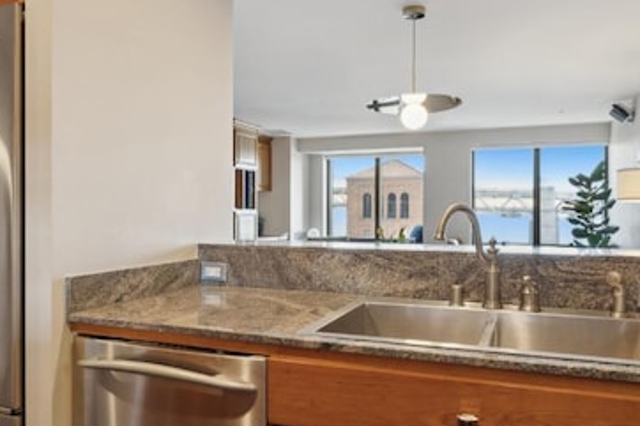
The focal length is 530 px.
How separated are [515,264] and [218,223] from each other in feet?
3.93

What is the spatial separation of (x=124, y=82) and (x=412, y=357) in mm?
1253

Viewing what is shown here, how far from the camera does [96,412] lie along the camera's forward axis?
4.85 ft

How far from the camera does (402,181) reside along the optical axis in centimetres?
835

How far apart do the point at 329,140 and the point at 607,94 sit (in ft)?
13.5

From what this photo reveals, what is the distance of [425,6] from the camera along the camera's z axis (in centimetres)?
316

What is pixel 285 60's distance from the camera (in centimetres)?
438

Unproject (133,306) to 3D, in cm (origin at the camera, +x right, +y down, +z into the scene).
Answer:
(-58, 29, 166)

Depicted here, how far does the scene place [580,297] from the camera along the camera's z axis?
63.5 inches

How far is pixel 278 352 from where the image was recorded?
130 cm

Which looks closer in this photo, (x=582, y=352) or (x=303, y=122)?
(x=582, y=352)

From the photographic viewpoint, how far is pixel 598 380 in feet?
3.41

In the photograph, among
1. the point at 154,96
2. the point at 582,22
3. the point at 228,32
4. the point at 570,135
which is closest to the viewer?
the point at 154,96

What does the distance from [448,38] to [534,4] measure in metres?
0.72

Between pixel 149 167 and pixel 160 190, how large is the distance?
0.10 metres

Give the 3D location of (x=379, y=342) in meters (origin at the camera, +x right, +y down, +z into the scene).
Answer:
(0.14, 0.30, 1.24)

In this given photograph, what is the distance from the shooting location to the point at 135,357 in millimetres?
1430

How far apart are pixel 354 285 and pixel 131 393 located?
805 millimetres

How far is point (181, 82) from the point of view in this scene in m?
2.02

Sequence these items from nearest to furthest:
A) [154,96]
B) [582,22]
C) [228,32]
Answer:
1. [154,96]
2. [228,32]
3. [582,22]

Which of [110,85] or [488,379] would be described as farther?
[110,85]

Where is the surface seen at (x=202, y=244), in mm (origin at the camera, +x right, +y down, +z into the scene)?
(-465, 127, 2124)

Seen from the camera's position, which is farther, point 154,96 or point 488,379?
point 154,96
